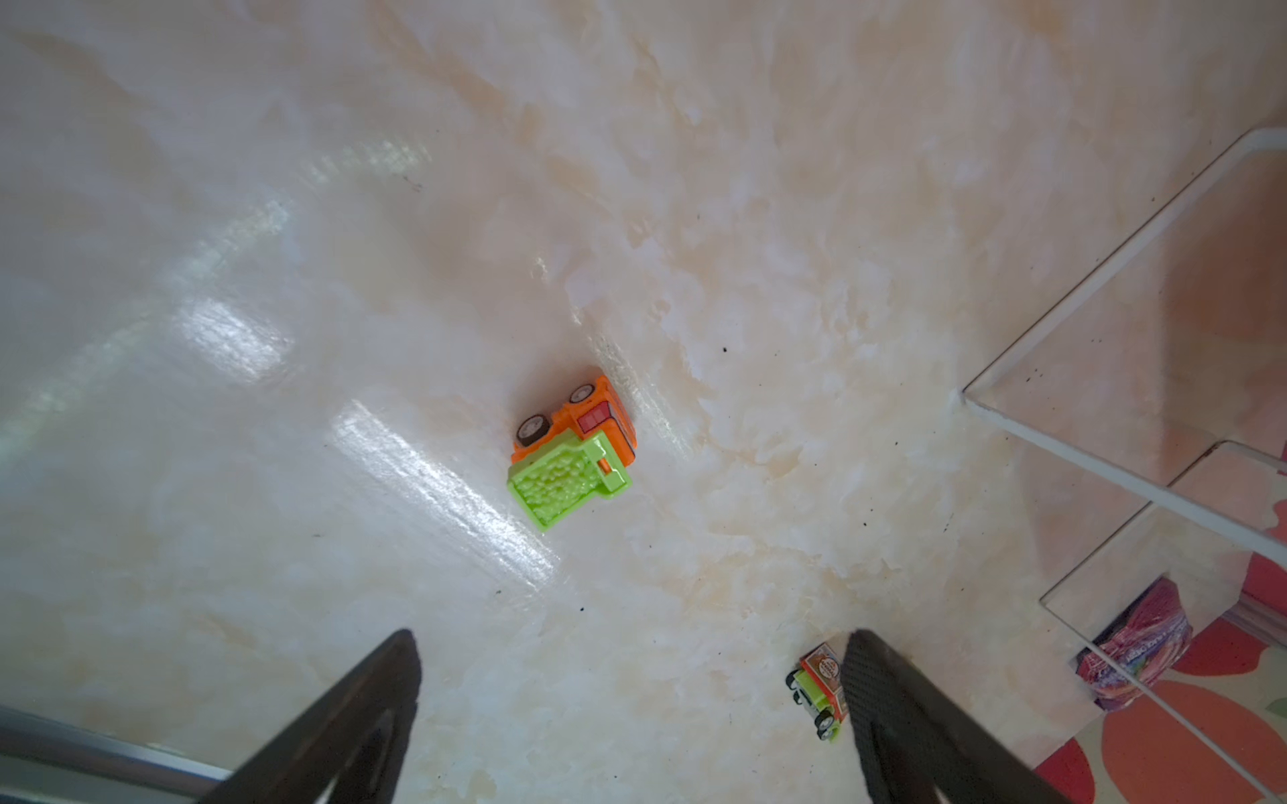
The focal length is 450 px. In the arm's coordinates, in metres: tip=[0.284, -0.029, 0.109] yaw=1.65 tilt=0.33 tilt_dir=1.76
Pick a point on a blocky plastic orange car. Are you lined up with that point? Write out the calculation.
Blocky plastic orange car: at (592, 411)
Going straight down, the gripper lands at: (562, 463)
Offset right in the image ≈ 0.014 m
Offset up in the image ≈ 0.012 m
Image right, in the arm's axes = (cos(yaw), sin(yaw)) = (cos(1.65), sin(1.65)) = (-0.079, 0.997)
Image up, in the arm's axes = (-sin(yaw), cos(yaw)) = (-0.997, -0.079)
Move = offset right × image right + offset up × image up = 0.014 × (-0.079, 0.997) + 0.012 × (-0.997, -0.079) = (-0.013, 0.013) m
New position = tip + move = (0.284, -0.029) + (-0.013, 0.013) = (0.271, -0.016) m
Distance to move = √((-0.013)² + 0.013²) = 0.018 m
Lined up (within 0.02 m)? 0.018 < 0.02, so yes
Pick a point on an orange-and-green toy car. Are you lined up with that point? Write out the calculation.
Orange-and-green toy car: at (815, 688)
Going straight down, the gripper lands at: (562, 463)
Offset right in the image ≈ 0.155 m
Offset up in the image ≈ -0.201 m
Image right, in the arm's axes = (cos(yaw), sin(yaw)) = (cos(1.65), sin(1.65)) = (-0.079, 0.997)
Image up, in the arm's axes = (-sin(yaw), cos(yaw)) = (-0.997, -0.079)
Move = offset right × image right + offset up × image up = 0.155 × (-0.079, 0.997) + (-0.201) × (-0.997, -0.079) = (0.188, 0.170) m
New position = tip + move = (0.284, -0.029) + (0.188, 0.170) = (0.472, 0.141) m
Distance to move = √(0.188² + 0.170²) = 0.253 m
Lined up (within 0.02 m)? 0.253 ≥ 0.02, so no
